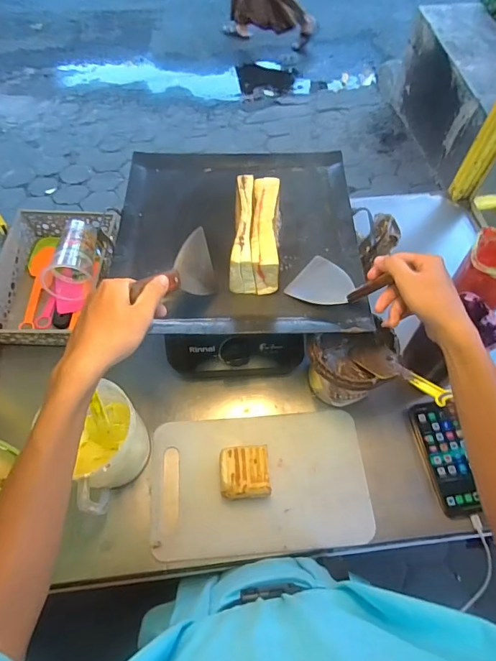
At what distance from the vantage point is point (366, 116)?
7.586 feet

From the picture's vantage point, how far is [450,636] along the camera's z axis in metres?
0.278

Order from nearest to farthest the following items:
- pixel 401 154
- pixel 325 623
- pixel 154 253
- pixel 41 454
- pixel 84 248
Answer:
pixel 325 623
pixel 41 454
pixel 154 253
pixel 84 248
pixel 401 154

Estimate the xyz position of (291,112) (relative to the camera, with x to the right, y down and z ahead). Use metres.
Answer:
(0.260, -1.305, 2.427)

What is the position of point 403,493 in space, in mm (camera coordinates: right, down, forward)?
(233, 243, 607)

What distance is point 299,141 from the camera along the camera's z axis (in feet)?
7.794

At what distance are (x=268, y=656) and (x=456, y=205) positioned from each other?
920mm

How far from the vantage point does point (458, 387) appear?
439 mm

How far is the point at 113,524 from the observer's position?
58.3cm

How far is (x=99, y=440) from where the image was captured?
557mm

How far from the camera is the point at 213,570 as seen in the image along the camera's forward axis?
0.593 m

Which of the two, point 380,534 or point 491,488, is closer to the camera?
point 491,488

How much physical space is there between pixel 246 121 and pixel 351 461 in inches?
94.23

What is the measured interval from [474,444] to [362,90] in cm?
266.6

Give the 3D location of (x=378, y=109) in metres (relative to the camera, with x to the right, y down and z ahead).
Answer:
(0.744, -1.260, 2.314)

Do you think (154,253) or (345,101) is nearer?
(154,253)

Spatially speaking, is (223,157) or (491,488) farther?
(223,157)

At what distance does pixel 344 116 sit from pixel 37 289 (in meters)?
2.153

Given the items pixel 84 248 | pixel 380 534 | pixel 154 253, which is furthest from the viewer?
pixel 84 248

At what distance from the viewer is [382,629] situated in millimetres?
290

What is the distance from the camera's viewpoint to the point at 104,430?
21.30 inches

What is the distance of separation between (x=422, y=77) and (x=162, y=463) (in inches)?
92.21

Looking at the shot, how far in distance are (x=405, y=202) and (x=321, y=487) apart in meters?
0.678
